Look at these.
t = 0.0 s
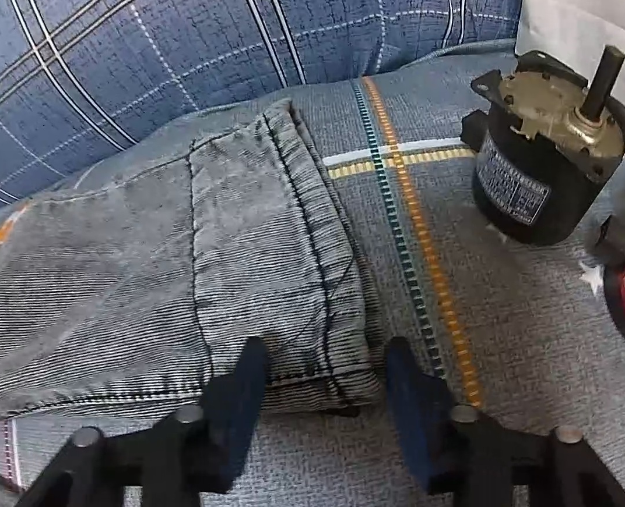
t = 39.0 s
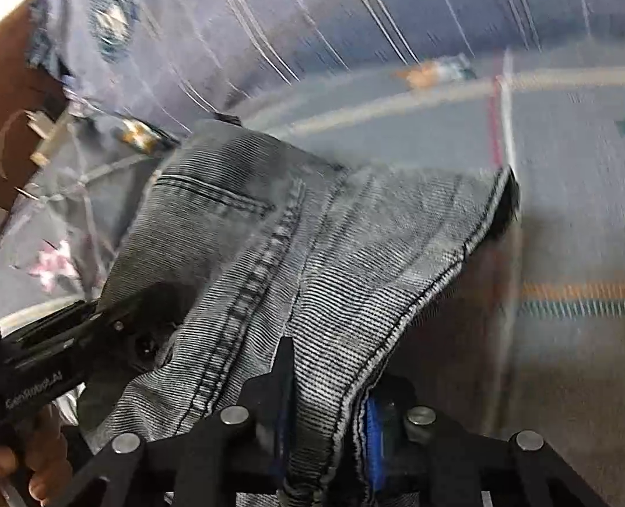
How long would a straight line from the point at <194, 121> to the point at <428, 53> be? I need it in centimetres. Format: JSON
{"estimate_cm": 36.7}
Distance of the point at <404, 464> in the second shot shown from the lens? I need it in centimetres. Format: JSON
{"estimate_cm": 6.8}
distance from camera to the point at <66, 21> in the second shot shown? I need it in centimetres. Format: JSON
{"estimate_cm": 45.6}
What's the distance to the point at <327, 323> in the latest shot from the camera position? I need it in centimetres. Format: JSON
{"estimate_cm": 11.6}
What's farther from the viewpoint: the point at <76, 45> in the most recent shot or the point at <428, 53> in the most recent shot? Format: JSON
{"estimate": "point at <76, 45> in the most recent shot"}
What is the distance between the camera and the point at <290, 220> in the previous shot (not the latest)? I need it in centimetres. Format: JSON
{"estimate_cm": 14.3}
